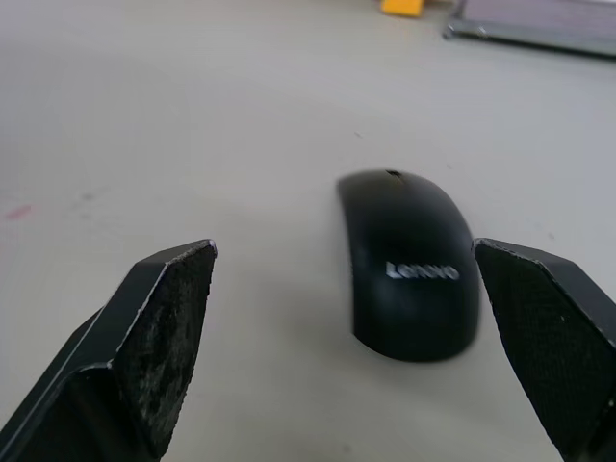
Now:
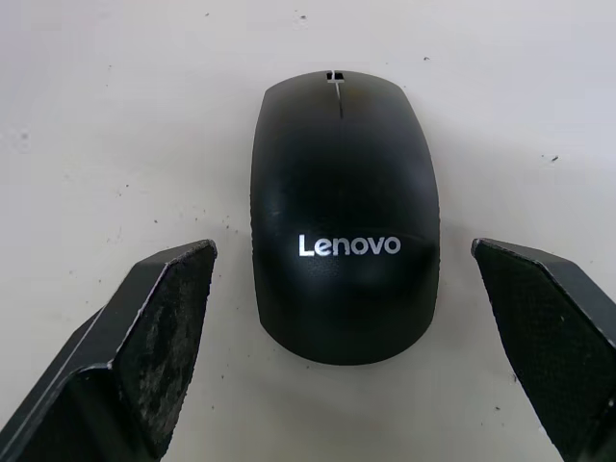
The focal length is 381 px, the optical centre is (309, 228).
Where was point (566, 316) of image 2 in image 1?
on the gripper
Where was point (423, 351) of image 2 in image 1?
[452, 373]
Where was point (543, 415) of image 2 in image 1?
on the gripper
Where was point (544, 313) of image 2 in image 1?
on the gripper
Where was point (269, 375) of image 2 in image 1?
[334, 380]
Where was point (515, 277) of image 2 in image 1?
on the gripper
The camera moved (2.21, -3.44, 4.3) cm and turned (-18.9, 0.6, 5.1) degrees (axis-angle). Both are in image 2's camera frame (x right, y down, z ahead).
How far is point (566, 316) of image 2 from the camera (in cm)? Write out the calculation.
Same point in image 1: it moves with the camera, so can't triangulate
Depth by eye ≈ 6.5 cm
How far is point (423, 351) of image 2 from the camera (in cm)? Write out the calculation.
Same point in image 1: (452, 373)
Lens distortion: small
With the camera's turn undone = (452, 373) rotated by (18.9, -0.6, -5.1) degrees = (445, 229)
Shift in y = 229 − 351 = -122 px
Pixels from centre = 229 − 228 = 1 px
Depth = (focal length × move down − pixels from centre × move ahead) ÷ shift = (381 × (-3.44) − 1 × 4.3) ÷ (-122) = (-1310.64 − 4.3) ÷ (-122) = -1314.94 ÷ (-122) = 10.8 cm
